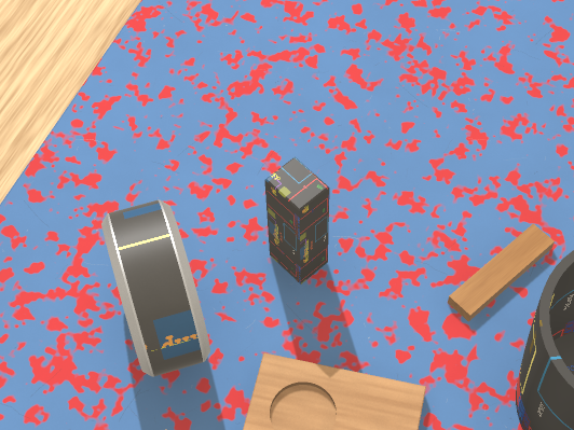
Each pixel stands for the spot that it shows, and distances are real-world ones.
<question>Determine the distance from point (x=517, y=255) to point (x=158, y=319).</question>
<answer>20.7 cm</answer>
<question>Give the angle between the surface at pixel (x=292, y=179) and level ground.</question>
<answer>0 degrees</answer>
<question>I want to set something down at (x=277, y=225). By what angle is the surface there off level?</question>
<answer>90 degrees</answer>
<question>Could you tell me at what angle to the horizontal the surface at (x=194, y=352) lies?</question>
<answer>87 degrees</answer>
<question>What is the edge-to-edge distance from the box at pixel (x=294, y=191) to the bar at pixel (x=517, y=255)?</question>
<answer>6.9 cm</answer>
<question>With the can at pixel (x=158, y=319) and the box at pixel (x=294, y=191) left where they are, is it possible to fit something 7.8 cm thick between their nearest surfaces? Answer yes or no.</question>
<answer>no</answer>
